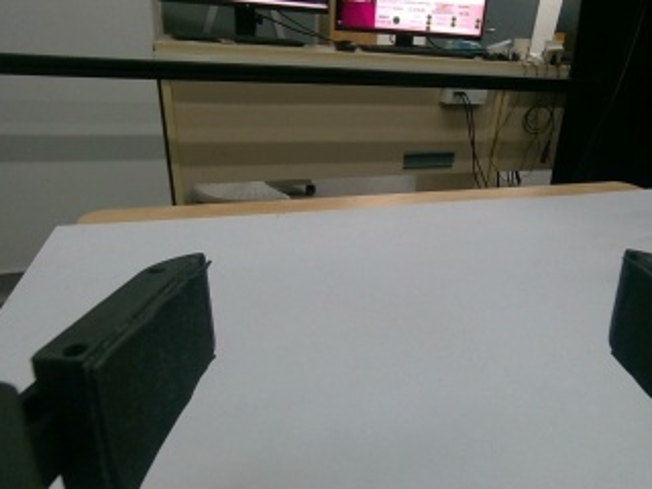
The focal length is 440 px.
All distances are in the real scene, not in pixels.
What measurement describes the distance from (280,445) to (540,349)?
17.2 cm

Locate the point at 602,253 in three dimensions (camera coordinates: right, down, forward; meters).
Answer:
(0.264, 0.009, 0.399)

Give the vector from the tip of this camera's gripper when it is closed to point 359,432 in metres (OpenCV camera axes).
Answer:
(-0.003, 0.083, 0.100)

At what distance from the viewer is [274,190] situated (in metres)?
2.009

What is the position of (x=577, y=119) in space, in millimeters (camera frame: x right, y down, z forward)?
(836, -417, 1391)

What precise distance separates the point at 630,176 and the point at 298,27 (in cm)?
142.0

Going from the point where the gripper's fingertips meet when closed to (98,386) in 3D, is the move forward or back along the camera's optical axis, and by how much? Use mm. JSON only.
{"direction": "back", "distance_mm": 51}

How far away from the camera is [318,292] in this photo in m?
0.331

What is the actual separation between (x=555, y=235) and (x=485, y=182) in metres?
1.404

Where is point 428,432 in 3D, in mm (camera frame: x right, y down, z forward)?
(50, 92, 211)

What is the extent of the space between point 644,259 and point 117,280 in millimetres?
337

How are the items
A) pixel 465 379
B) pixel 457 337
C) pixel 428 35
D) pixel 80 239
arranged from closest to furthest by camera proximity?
pixel 465 379
pixel 457 337
pixel 80 239
pixel 428 35

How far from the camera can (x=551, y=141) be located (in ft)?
5.694

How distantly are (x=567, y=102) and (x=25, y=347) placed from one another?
1.593 metres

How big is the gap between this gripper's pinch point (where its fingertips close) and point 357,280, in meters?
0.235

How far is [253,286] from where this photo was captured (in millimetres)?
336

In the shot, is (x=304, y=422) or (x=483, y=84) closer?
(x=304, y=422)

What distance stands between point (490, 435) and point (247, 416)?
0.120 metres

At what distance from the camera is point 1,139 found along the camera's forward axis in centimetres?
129.0

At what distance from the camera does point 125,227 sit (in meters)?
0.429

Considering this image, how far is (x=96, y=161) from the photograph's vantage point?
137.0cm

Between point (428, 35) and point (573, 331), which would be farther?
point (428, 35)

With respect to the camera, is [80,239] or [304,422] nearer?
[304,422]

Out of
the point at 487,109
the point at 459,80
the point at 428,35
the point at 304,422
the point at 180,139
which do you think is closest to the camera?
the point at 304,422

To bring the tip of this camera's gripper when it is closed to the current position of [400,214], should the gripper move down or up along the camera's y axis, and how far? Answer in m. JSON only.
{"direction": "up", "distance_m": 0.039}

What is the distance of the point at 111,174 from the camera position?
139.6 cm

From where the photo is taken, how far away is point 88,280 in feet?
1.113
